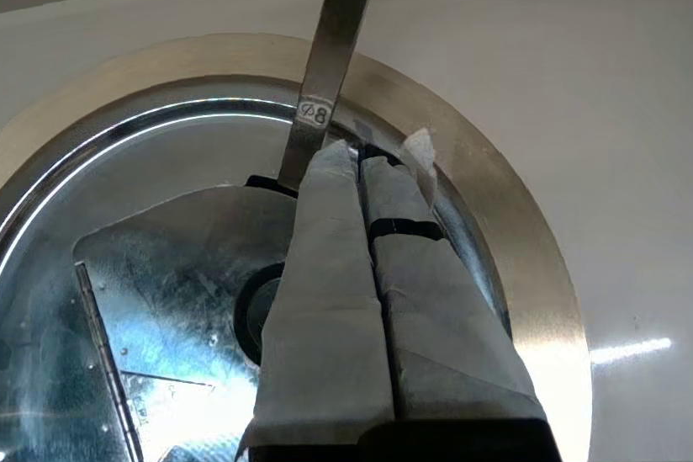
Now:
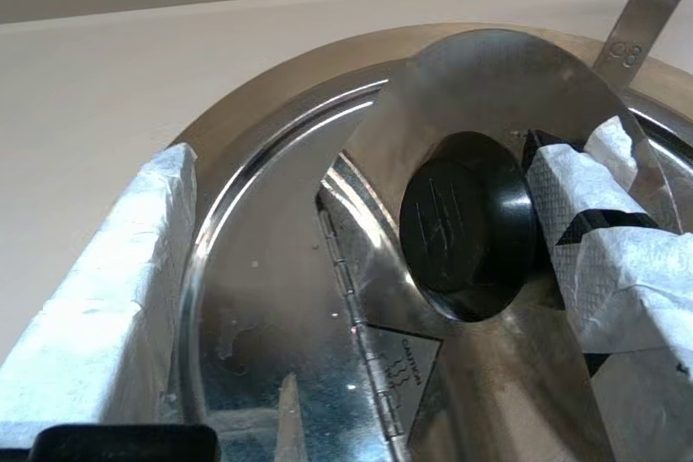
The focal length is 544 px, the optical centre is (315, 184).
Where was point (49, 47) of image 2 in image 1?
out of view
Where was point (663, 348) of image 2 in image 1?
on the gripper
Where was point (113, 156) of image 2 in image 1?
out of view
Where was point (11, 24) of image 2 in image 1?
out of view
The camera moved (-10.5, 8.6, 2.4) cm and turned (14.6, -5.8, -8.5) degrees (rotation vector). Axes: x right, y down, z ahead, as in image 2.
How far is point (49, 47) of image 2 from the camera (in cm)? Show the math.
Match in image 1: out of view, so can't triangulate
Estimated depth ≈ 25.5 cm
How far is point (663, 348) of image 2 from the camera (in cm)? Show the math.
Match in image 1: it moves with the camera, so can't triangulate
Estimated depth ≈ 6.3 cm
